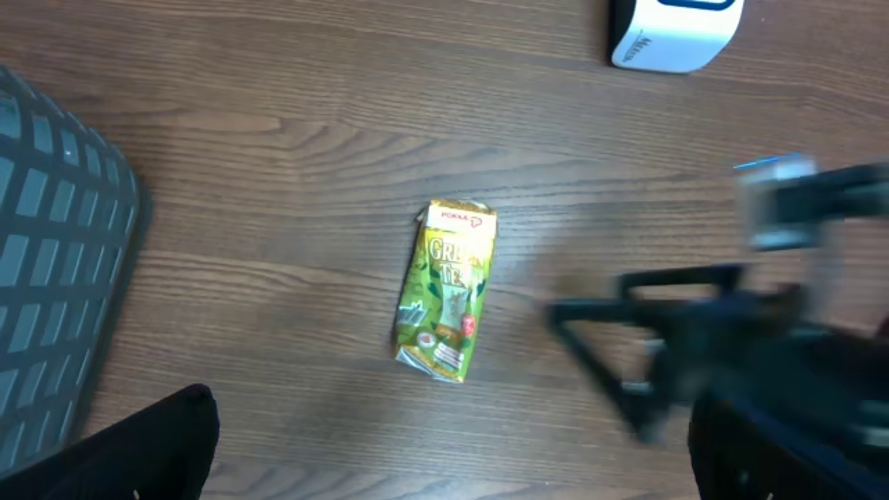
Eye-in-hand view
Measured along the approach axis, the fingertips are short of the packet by 9 inches.
